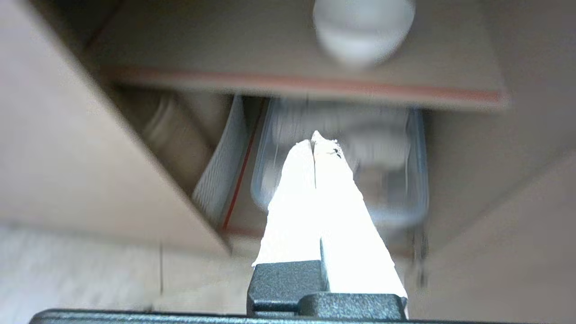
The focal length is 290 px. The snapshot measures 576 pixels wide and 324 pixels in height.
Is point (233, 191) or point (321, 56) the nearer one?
point (321, 56)

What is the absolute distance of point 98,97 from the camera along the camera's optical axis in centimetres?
25.4

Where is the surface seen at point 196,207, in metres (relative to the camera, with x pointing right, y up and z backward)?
(-0.151, -0.073, -0.468)

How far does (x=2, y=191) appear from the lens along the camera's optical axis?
1.765 ft

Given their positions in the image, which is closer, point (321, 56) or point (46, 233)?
point (321, 56)

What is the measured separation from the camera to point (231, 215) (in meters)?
0.739

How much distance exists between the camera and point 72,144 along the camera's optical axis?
12.97 inches

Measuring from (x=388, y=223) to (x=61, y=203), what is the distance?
60.0 cm

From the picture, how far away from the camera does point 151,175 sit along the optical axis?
0.371 meters

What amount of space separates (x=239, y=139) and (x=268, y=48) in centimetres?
37.3

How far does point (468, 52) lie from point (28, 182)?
68.7 centimetres

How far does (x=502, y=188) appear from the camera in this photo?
319 mm

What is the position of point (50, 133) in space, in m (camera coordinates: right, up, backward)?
(-0.266, 0.033, -0.316)

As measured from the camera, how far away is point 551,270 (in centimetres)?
24.4

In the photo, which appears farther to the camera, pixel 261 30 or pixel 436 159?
pixel 436 159

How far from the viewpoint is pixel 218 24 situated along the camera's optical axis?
1.459ft

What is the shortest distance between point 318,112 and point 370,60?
265 millimetres

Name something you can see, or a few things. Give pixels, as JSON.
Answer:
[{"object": "dish", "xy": [364, 29]}]
